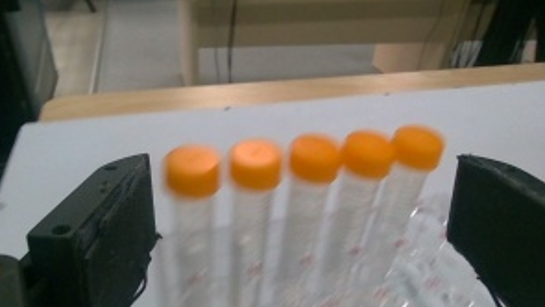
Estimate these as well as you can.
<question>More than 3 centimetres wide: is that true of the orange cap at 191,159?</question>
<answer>No</answer>
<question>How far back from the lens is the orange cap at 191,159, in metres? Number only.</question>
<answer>0.145</answer>
